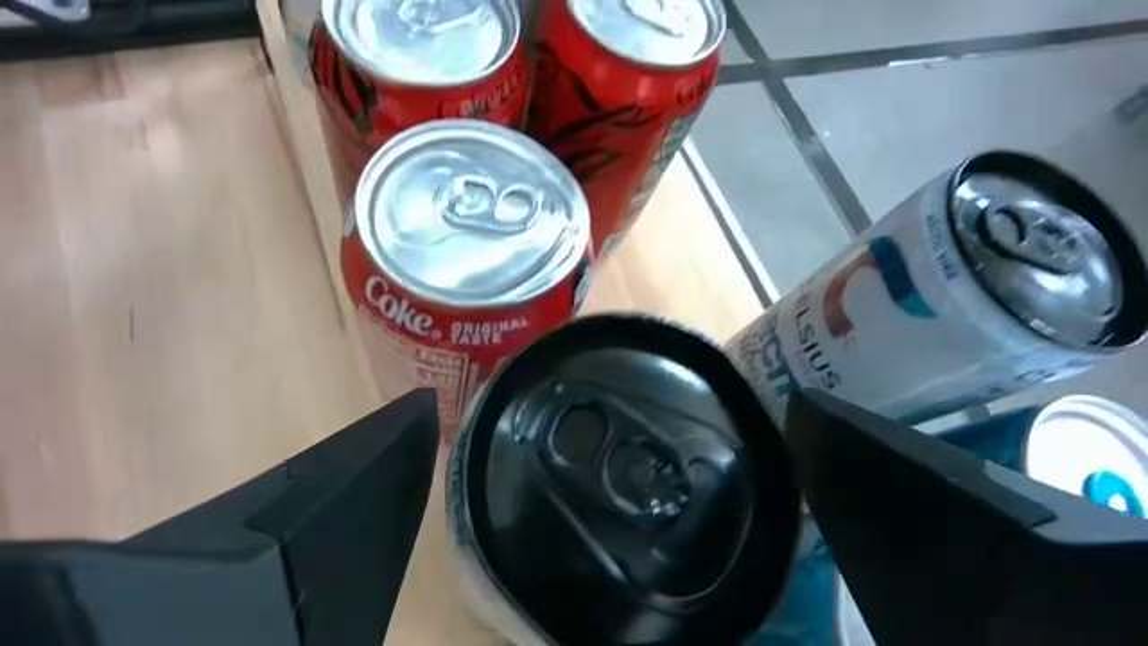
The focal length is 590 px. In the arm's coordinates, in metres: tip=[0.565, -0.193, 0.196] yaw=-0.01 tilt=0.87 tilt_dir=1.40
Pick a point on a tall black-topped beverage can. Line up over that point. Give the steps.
Tall black-topped beverage can: pixel (625, 469)
Where the gripper would land: (626, 418)
Error right in the picture ≈ -0.005 m
Error up in the picture ≈ -0.013 m
Picture right, in the arm's axes = (cos(yaw), sin(yaw)) = (cos(-0.01), sin(-0.01)) = (1.000, -0.010)
Picture up, in the arm's axes = (-sin(yaw), cos(yaw)) = (0.010, 1.000)
Move = error right · picture right + error up · picture up = -0.005 · (1.000, -0.010) + (-0.013) · (0.010, 1.000) = (-0.005, -0.013) m
Target = tip + move = (0.565, -0.193) + (-0.005, -0.013) = (0.560, -0.206) m
Distance to move = √((-0.005)² + (-0.013)²) = 0.014 m
Lined up already (within 0.02 m)? 0.014 < 0.02, so yes
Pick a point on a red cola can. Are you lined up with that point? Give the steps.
Red cola can: pixel (470, 252)
Where the gripper would land: (626, 418)
Error right in the picture ≈ -0.031 m
Error up in the picture ≈ 0.042 m
Picture right, in the arm's axes = (cos(yaw), sin(yaw)) = (cos(-0.01), sin(-0.01)) = (1.000, -0.010)
Picture up, in the arm's axes = (-sin(yaw), cos(yaw)) = (0.010, 1.000)
Move = error right · picture right + error up · picture up = -0.031 · (1.000, -0.010) + 0.042 · (0.010, 1.000) = (-0.031, 0.042) m
Target = tip + move = (0.565, -0.193) + (-0.031, 0.042) = (0.534, -0.151) m
Distance to move = √((-0.031)² + 0.042²) = 0.052 m
Lined up (within 0.02 m)? 0.052 ≥ 0.02, so no
